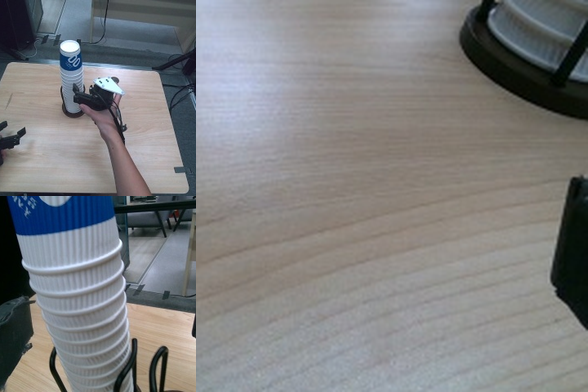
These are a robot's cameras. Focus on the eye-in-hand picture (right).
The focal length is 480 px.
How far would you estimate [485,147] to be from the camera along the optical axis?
223 millimetres

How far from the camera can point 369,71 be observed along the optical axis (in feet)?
0.783

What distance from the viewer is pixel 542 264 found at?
0.181 m

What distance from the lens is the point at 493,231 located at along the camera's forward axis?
7.29 inches

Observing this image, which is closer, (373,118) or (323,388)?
(323,388)

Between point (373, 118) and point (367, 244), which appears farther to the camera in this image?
point (373, 118)

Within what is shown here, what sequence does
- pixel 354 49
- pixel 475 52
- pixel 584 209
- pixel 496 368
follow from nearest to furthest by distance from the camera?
pixel 584 209 → pixel 496 368 → pixel 354 49 → pixel 475 52

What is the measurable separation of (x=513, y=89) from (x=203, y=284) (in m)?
0.196

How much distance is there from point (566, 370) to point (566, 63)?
15.8 centimetres

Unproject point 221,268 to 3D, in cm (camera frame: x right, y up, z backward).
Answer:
(-4.9, -2.1, -13.4)

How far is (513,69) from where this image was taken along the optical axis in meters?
0.262

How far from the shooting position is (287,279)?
0.139 m

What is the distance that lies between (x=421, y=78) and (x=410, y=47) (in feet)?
0.104

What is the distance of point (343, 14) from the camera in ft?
0.901

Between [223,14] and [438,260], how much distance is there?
0.167m

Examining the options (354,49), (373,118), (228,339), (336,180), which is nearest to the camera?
(228,339)

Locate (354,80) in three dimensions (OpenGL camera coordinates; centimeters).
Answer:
(-1.8, 5.5, -22.9)

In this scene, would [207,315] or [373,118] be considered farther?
[373,118]

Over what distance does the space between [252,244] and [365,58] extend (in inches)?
5.38

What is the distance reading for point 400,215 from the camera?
17.5 cm

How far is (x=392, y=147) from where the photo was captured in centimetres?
20.1

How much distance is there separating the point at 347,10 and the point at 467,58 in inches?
2.92

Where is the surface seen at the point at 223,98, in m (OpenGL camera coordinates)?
(-0.068, 0.040, -0.188)
